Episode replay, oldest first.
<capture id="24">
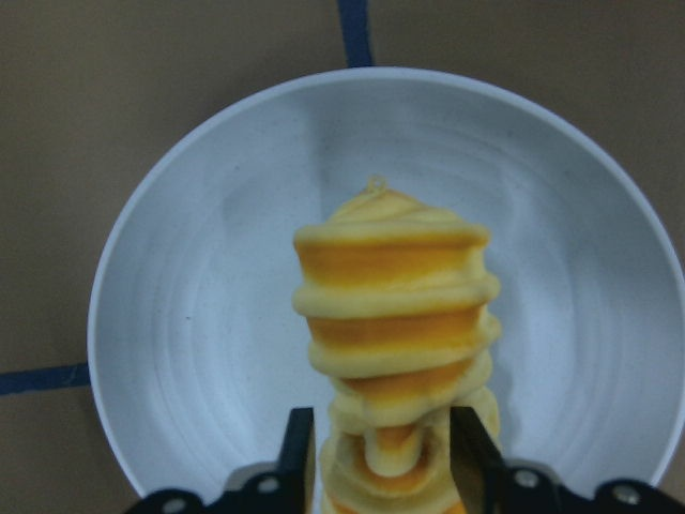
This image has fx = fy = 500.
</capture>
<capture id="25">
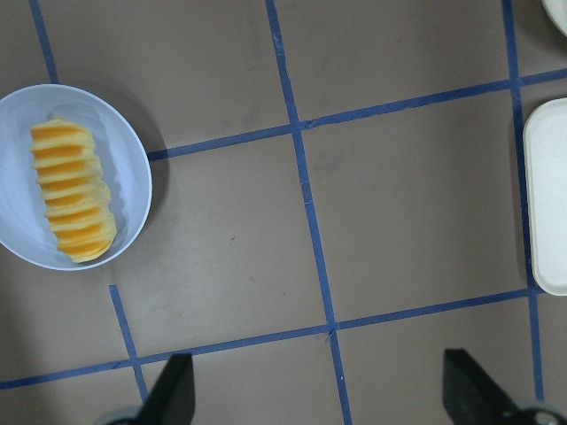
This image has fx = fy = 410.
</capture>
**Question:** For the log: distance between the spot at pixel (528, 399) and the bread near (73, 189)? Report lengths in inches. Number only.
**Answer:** 23.2

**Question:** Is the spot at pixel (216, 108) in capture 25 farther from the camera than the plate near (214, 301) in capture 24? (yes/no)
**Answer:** Yes

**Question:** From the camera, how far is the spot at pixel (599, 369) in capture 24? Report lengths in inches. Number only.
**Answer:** 7.0

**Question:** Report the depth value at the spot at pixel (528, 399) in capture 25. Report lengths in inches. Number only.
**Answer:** 20.2

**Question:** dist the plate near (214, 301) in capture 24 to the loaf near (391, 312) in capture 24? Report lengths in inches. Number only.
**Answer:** 3.3

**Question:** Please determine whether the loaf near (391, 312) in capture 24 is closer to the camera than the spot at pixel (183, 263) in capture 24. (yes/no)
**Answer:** Yes

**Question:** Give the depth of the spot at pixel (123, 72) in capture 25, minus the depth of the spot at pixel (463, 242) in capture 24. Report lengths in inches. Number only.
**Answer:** 12.0

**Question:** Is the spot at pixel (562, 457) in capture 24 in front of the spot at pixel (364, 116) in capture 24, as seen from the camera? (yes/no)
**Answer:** No

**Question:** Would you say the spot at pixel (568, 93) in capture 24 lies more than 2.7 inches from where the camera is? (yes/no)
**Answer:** Yes

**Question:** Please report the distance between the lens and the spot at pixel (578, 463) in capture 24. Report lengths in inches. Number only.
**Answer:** 7.2

